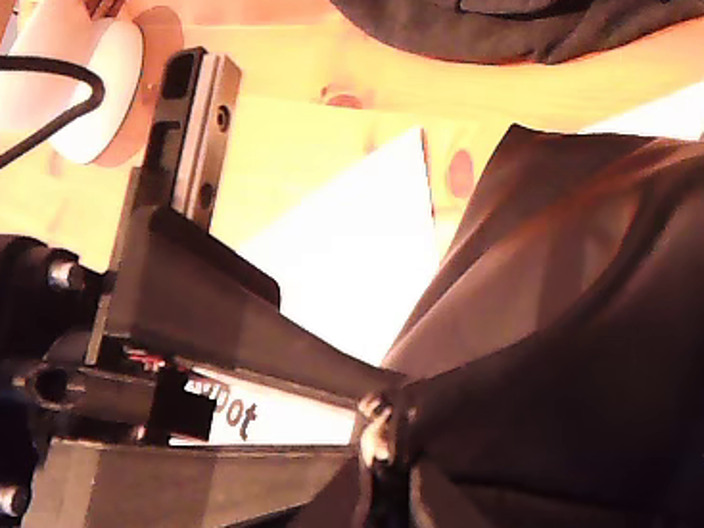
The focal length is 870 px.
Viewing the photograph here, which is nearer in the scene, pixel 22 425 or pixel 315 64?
pixel 22 425

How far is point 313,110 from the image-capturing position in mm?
497

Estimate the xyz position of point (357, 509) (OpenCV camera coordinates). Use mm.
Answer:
(1, 31, 108)

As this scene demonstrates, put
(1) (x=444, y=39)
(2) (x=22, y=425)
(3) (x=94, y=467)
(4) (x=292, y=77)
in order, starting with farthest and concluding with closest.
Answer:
(4) (x=292, y=77) > (1) (x=444, y=39) > (2) (x=22, y=425) > (3) (x=94, y=467)

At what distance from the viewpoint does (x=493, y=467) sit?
15.1 cm

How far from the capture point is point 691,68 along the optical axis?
321 mm

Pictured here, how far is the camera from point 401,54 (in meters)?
0.452

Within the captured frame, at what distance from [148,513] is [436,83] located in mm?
306

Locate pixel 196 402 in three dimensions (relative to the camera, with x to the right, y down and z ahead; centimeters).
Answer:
(-3.5, 3.1, 19.7)

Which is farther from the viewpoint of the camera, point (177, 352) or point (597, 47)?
point (597, 47)

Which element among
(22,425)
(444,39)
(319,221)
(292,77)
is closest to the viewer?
(22,425)

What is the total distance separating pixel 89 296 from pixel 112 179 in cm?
50.0

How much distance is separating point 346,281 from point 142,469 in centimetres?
27.0

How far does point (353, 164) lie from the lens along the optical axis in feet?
1.487

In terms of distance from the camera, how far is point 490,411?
0.148 metres

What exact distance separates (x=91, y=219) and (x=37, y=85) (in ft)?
0.345

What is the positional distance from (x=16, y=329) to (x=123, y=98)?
0.520 metres

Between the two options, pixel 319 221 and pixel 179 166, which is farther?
pixel 319 221

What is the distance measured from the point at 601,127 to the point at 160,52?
0.428m

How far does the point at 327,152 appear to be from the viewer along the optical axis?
1.556ft

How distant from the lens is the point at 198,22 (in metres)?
0.645

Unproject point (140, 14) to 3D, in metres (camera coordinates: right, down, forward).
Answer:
(-0.172, -0.204, 0.728)

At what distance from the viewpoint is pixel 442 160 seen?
15.93 inches
